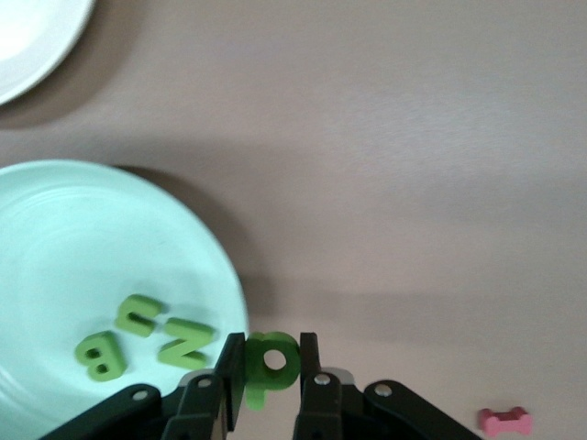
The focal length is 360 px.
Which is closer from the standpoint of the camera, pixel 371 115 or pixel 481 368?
pixel 371 115

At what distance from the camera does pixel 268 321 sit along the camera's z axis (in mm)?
237

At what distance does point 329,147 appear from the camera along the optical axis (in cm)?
21.5

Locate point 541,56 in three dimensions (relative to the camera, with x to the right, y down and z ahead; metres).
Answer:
(0.145, -0.097, 0.207)

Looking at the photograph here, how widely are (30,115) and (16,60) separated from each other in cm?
3.0

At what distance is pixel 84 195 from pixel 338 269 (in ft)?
0.536

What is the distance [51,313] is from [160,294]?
7.4 centimetres

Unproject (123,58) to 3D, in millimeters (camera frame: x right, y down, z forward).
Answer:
(-100, -95, 204)

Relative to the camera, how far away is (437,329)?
240 mm

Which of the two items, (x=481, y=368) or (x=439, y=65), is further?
(x=481, y=368)

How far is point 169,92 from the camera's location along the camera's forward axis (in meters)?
0.208

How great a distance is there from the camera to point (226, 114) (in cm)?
21.1

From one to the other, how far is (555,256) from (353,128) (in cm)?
15.8

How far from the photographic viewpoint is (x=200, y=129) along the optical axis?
212mm

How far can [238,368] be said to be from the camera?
13.8 cm

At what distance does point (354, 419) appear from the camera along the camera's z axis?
0.106 meters

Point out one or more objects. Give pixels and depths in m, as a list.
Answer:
- green letter (271, 363): 0.158 m

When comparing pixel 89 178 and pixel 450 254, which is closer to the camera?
pixel 89 178
